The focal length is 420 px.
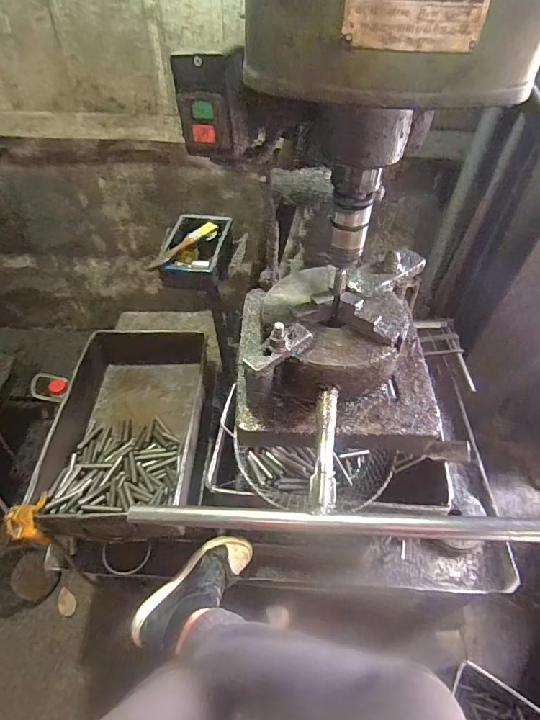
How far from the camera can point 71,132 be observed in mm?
1195

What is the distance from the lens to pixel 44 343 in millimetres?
1978

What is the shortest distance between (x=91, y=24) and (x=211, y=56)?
95.4 cm

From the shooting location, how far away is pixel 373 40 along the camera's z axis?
0.266 meters

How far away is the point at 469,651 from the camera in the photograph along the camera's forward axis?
1.203 meters

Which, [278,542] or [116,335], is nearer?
[278,542]

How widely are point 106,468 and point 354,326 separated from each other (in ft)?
2.038

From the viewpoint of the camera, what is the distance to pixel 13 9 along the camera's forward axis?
100.5cm

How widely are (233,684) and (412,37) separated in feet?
2.488

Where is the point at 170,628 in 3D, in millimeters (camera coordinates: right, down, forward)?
(-170, 460, 718)

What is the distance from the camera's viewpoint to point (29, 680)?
1157 mm

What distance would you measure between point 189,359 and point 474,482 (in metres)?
0.792

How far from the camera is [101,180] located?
1372 mm

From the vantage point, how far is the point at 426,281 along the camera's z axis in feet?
4.461

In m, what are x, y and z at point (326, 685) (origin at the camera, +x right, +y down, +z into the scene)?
(0.074, 0.426, 0.550)

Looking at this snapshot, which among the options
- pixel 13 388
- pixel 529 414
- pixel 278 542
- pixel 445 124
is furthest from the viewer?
pixel 529 414

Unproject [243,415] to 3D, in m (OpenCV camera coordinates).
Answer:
(-0.035, 0.073, 0.551)

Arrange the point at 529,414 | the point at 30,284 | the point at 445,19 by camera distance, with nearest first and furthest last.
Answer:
1. the point at 445,19
2. the point at 529,414
3. the point at 30,284

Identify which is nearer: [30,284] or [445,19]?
[445,19]

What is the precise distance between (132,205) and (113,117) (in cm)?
30.1

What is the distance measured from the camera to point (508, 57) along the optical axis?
0.280 metres

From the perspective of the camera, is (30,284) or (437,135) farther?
(30,284)

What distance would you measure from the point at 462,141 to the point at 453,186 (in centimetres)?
12.6
